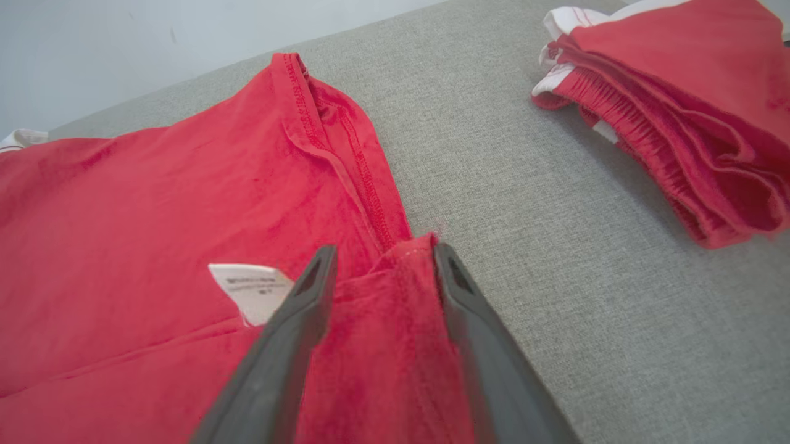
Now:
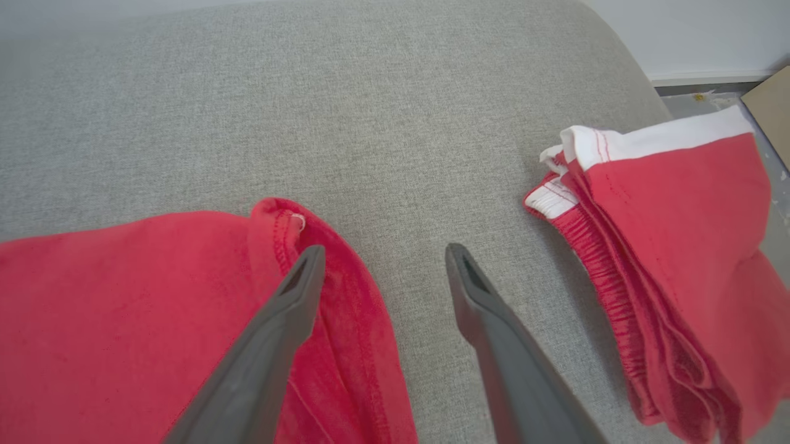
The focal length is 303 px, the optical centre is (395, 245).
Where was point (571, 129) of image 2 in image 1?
[551, 12]
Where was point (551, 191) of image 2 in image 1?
[552, 75]
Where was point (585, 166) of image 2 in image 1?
[568, 31]
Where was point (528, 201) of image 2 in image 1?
[534, 91]
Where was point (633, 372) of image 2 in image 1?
[676, 189]
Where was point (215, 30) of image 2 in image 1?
[271, 56]
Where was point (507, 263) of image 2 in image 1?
[526, 145]
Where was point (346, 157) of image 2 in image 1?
[372, 100]
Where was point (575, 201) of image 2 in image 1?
[572, 67]
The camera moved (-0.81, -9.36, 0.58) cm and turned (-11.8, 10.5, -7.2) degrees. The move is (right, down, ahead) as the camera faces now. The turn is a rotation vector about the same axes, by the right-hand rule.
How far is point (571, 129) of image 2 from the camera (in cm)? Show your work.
Same point in image 1: (551, 12)
Lens distortion: too large to triangulate
Estimated depth ≈ 14.0 cm
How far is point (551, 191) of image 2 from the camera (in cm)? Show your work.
Same point in image 1: (552, 75)
Lens distortion: small
Without the rotation = (552, 75) rotated by (11.8, -10.5, 7.2) degrees = (528, 21)
Parallax in y = 21 - 191 = -170 px
Pixels from centre = 21 - 245 = -224 px
Depth = (focal length × move down - pixels from centre × move ahead) / parallax = (303 × (-9.36) - (-224) × 0.58) / (-170) = (-2836.08 - (-129.92)) / (-170) = -2706.16 / (-170) = 15.9 cm
